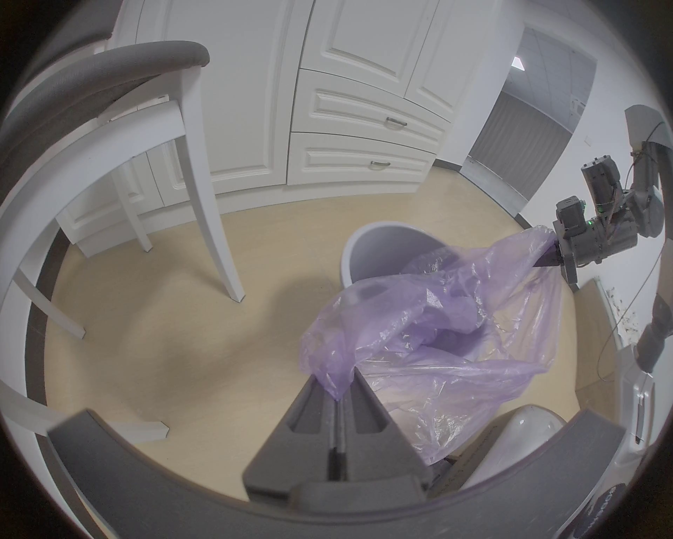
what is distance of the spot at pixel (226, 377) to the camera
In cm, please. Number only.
28.7

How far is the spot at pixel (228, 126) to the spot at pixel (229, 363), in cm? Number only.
56.1

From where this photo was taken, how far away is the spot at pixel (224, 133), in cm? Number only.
35.7

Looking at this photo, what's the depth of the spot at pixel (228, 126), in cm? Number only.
34.8

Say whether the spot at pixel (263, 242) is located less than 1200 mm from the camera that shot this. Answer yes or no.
Yes

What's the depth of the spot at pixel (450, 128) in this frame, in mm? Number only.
669

